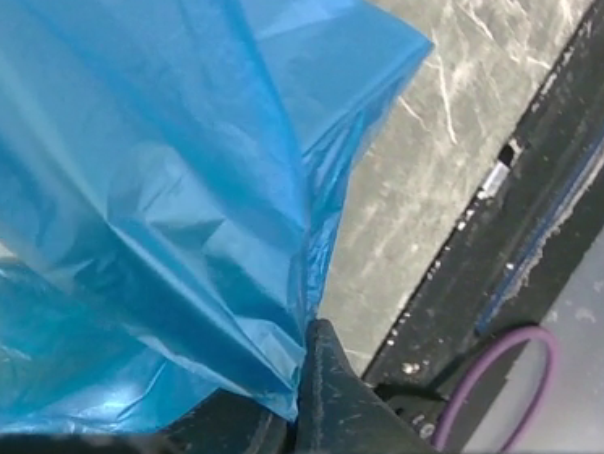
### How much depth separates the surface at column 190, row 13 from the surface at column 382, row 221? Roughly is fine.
Estimated 8cm.

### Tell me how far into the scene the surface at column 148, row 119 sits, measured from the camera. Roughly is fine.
It's 17cm away.

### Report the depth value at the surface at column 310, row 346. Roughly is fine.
Approximately 12cm.

